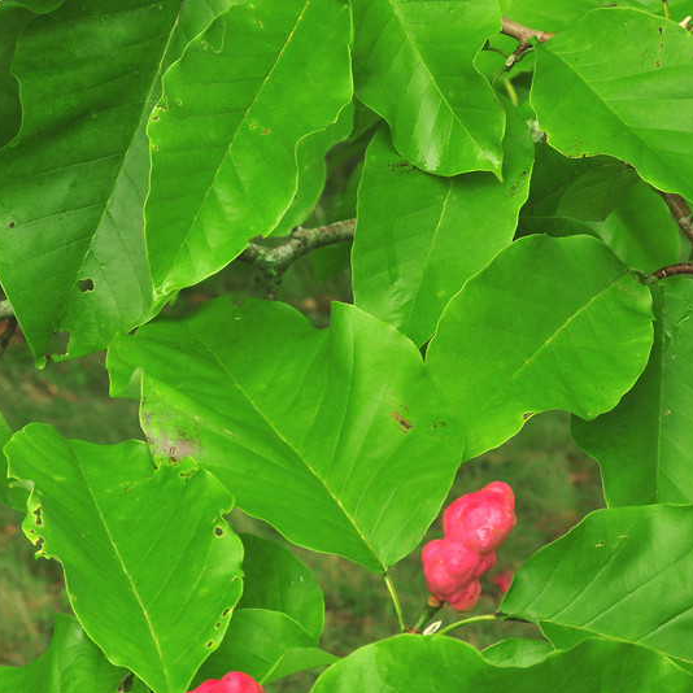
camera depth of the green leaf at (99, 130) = 635 millimeters
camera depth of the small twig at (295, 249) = 853 millimeters
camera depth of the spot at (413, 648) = 542 millimeters
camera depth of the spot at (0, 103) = 682 millimeters
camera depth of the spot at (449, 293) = 625 millimeters
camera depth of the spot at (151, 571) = 600 millimeters
